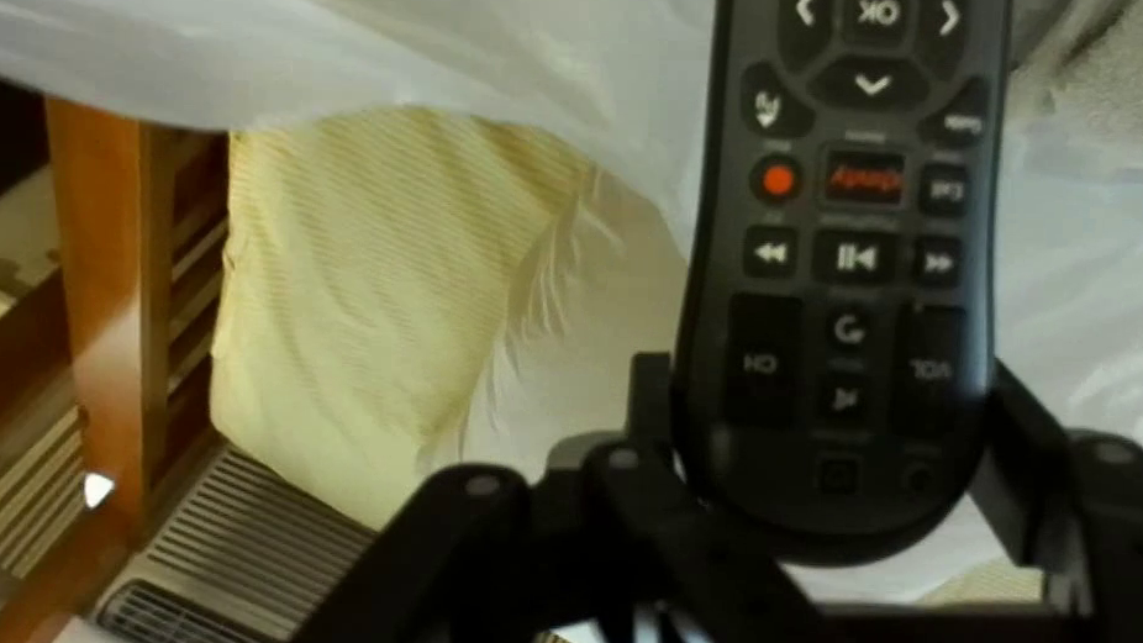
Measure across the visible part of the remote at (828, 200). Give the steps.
Actual size ≈ 4.4 cm
Edges: (700, 193), (994, 209)
Apparent size = √((994 − 700)² + (209 − 193)²) = 294 px
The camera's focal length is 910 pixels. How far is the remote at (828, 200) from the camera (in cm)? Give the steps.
Distance = focal length × actual size ÷ apparent size = 910 × 4.4 ÷ 294 = 13.6 cm
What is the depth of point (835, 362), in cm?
13.8
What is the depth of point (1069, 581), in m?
0.105
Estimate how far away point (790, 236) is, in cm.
13.7
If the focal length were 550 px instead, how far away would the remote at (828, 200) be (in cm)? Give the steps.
Distance = focal length × actual size ÷ apparent size = 550 × 4.4 ÷ 294 = 8.2 cm
